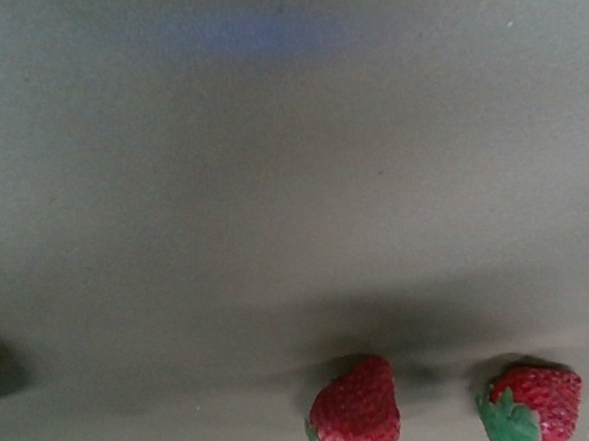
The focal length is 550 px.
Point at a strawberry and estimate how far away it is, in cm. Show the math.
Location: (354, 420)
Endpoints: (310, 413), (399, 413)
Apparent span = 399 - 310 = 89 px
Actual span ≈ 2.9 cm
Distance from the camera = focal length * actual span / apparent span = 550 * 2.9 / 89 = 17.9 cm
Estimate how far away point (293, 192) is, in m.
0.153
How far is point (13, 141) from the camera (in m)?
0.142
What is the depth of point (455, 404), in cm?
20.5
